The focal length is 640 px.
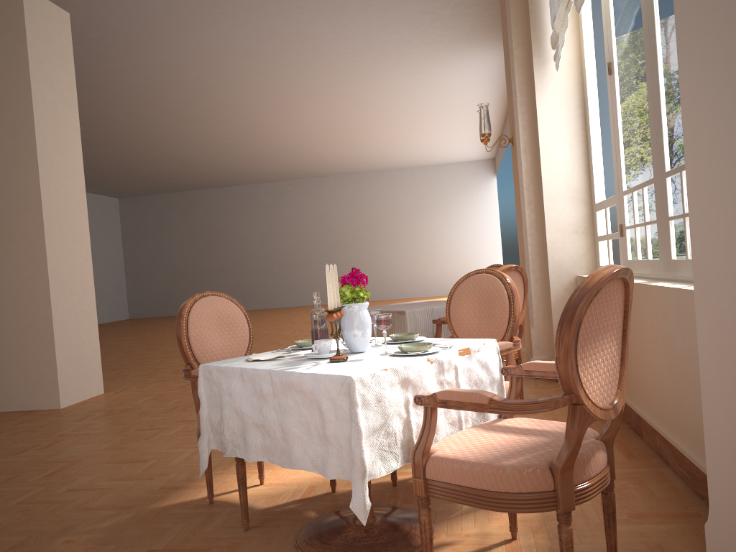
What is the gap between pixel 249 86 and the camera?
1003 centimetres

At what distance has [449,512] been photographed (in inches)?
97.8

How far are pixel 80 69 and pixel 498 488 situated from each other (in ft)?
29.1

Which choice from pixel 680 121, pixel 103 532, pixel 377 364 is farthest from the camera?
pixel 680 121

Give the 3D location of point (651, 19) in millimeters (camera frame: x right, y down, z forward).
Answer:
(1351, -1258, 3036)

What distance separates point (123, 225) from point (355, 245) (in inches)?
306

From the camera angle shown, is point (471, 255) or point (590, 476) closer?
point (590, 476)

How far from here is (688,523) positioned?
7.26 ft

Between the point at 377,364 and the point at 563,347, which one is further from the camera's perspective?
the point at 377,364

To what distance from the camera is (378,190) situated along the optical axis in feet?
64.6

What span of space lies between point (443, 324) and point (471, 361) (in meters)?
2.25

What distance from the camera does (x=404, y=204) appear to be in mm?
19584

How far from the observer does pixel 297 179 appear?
2006 cm

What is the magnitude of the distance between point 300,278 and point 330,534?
1804 centimetres

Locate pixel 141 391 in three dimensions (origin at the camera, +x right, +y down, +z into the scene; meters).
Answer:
(-2.15, 1.02, 6.03)

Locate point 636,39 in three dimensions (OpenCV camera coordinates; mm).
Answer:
(1407, -1282, 3342)

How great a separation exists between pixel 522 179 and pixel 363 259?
1486 centimetres

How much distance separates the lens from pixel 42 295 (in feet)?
17.9

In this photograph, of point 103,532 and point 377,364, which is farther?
point 103,532

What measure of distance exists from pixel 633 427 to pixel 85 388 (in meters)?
4.68

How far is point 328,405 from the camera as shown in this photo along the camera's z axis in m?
1.84

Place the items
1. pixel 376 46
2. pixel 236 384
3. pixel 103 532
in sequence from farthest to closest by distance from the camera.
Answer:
pixel 376 46
pixel 103 532
pixel 236 384

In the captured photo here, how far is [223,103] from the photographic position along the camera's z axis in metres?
10.8
